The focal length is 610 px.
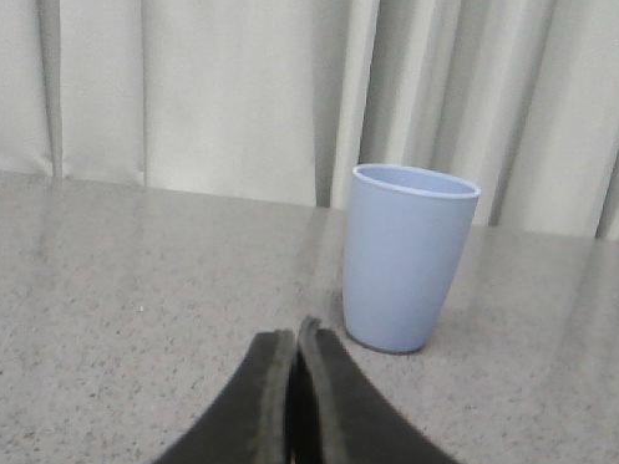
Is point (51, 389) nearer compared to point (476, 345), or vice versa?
point (51, 389)

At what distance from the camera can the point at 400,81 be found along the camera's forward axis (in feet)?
2.268

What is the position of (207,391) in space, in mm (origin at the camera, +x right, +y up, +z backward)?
(-52, -81, -311)

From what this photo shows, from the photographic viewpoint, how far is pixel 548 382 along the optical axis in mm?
378

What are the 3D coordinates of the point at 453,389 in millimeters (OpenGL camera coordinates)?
(82, -90, -352)

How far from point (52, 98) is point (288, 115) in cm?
24.1

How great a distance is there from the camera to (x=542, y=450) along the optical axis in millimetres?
307

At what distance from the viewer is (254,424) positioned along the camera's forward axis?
0.269 ft

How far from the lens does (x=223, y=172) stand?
0.672 metres

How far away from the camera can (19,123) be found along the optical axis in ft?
2.039

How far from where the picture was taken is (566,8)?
710mm

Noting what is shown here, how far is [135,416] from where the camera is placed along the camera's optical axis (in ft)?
0.924

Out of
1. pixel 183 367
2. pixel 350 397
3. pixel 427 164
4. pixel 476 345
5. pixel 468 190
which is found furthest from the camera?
pixel 427 164

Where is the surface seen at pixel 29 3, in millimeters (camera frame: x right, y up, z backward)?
(-269, 220, -583)

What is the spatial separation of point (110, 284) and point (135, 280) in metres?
0.019

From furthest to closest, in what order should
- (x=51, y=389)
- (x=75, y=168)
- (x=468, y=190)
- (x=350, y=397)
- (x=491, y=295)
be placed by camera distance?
(x=75, y=168)
(x=491, y=295)
(x=468, y=190)
(x=51, y=389)
(x=350, y=397)

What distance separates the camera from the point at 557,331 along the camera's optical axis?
45.8cm

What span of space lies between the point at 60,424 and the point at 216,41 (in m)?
0.456

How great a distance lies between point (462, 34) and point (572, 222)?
0.868ft

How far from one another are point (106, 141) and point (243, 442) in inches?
24.10

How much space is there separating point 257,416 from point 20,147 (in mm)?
629

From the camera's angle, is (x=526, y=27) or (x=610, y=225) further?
(x=610, y=225)

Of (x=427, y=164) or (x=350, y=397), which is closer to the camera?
(x=350, y=397)
